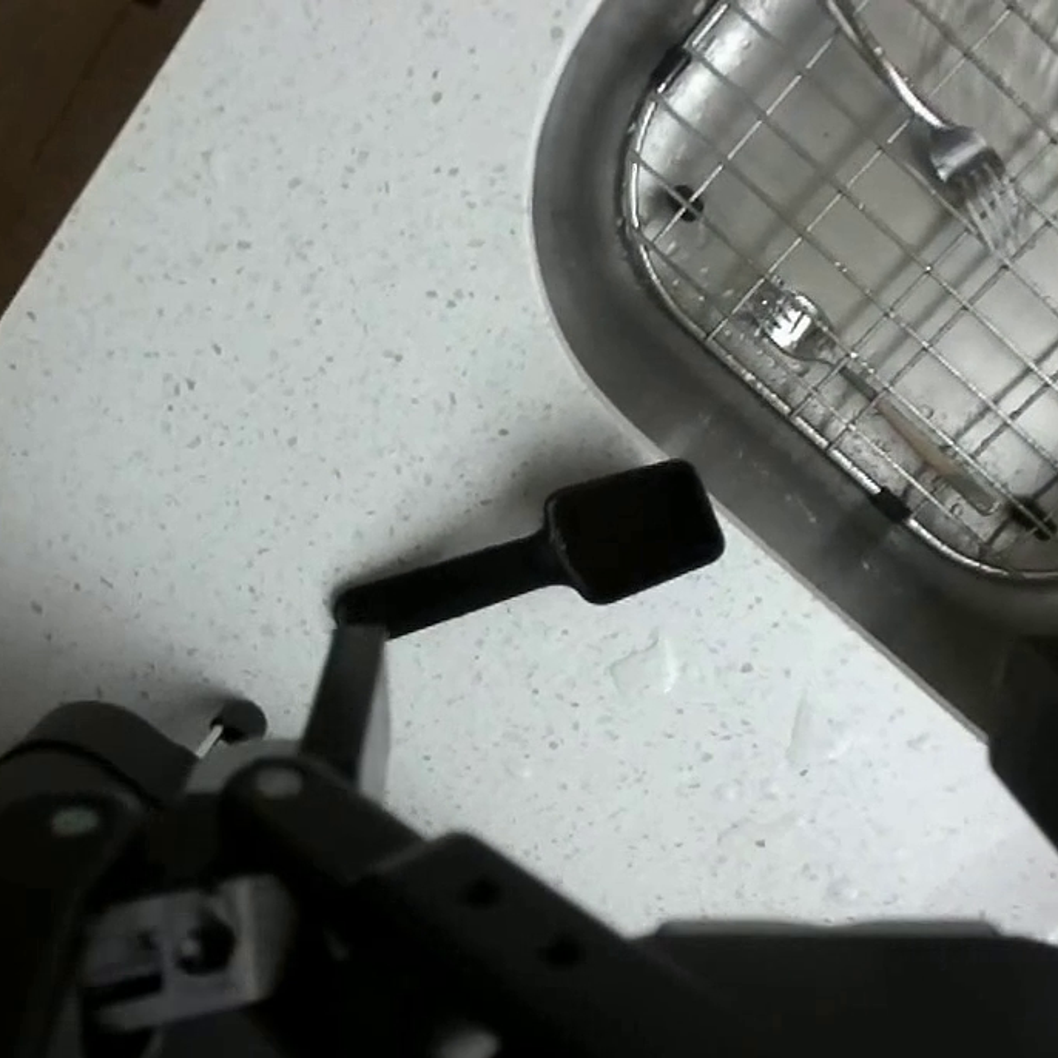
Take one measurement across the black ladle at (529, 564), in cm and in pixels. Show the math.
True size ≈ 14.0 cm
Opposite edges: (352, 624), (710, 504)
Size in the image = √((710 − 352)² + (624 − 504)²) = 378 px
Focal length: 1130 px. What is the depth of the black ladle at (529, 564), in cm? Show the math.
Depth = focal length × true size ÷ size in the image = 1130 × 14.0 ÷ 378 = 41.9 cm
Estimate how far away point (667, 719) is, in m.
0.435
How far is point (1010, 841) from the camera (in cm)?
43.2
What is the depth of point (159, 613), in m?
0.449
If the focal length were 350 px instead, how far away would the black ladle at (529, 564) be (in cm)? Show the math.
Depth = focal length × true size ÷ size in the image = 350 × 14.0 ÷ 378 = 13.0 cm
